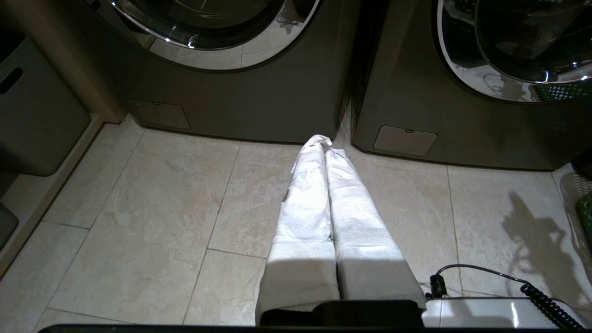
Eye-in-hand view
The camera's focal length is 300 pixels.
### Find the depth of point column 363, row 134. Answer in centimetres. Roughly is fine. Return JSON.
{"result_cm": 93}

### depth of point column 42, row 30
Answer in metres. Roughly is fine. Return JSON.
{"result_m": 0.71}

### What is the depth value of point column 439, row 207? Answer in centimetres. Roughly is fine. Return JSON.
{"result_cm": 89}

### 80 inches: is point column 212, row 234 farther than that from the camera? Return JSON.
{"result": false}

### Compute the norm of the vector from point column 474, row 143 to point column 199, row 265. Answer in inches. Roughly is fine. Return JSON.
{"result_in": 33}

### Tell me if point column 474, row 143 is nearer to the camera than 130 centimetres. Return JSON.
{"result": true}

